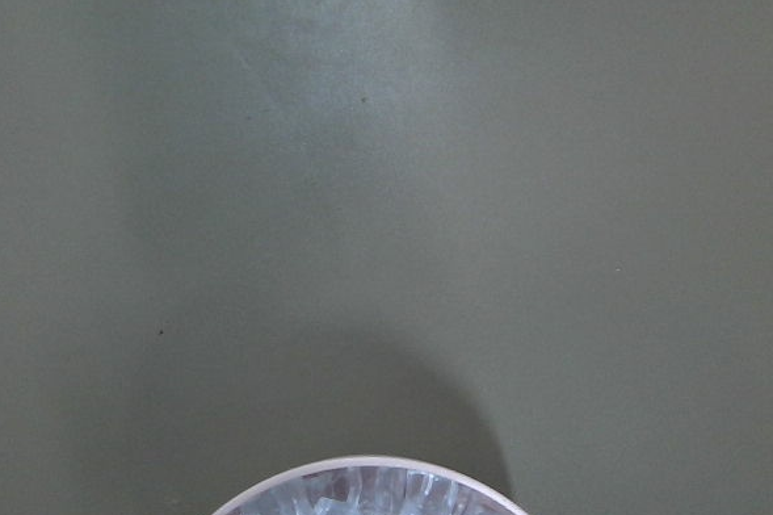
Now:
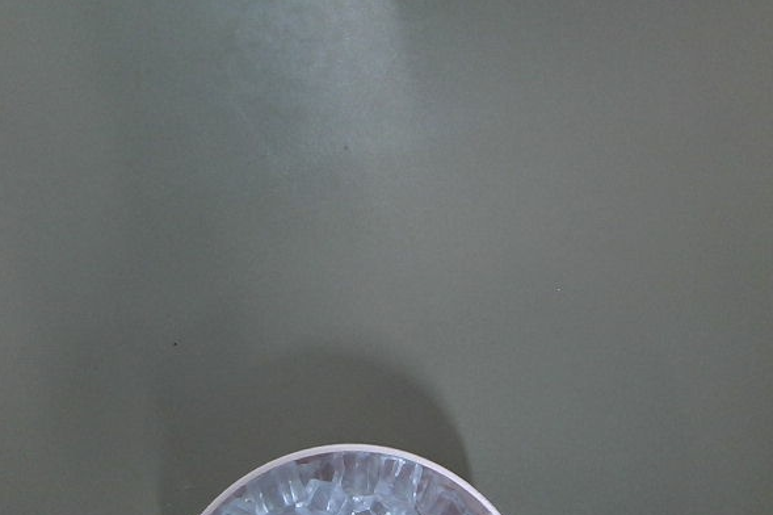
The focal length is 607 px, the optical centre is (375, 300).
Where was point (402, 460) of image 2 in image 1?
[432, 476]
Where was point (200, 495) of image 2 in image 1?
[189, 511]
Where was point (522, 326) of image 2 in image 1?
[573, 313]
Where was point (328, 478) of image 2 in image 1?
[342, 497]
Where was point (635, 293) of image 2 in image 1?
[709, 274]
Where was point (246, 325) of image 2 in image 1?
[244, 310]
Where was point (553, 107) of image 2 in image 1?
[610, 51]
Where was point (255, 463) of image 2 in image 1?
[254, 473]
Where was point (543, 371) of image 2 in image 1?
[598, 366]
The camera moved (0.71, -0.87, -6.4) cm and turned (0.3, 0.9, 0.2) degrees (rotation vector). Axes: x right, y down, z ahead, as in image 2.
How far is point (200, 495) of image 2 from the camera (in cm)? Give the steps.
In image 1: (189, 511)
Lens distortion: small
With the camera's turn undone = (189, 511) rotated by (-0.3, -0.9, -0.2) degrees = (179, 516)
Shift in x = 179 - 200 = -21 px
Pixels from centre = 179 - 375 = -196 px
Depth = (focal length * move right - pixels from centre * move ahead) / shift = (607 * 0.71 - (-196) * (-6.4)) / (-21) = (430.97 - 1254.4) / (-21) = -823.43 / (-21) = 39.2 cm
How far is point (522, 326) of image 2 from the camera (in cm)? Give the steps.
In image 1: (573, 313)
Lens distortion: small
With the camera's turn undone = (573, 313) rotated by (-0.3, -0.9, -0.2) degrees = (563, 315)
Shift in x = 563 - 522 = 41 px
Pixels from centre = 563 - 375 = 188 px
Depth = (focal length * move right - pixels from centre * move ahead) / shift = (607 * 0.71 - 188 * (-6.4)) / 41 = (430.97 - (-1203.2)) / 41 = 1634.17 / 41 = 39.9 cm
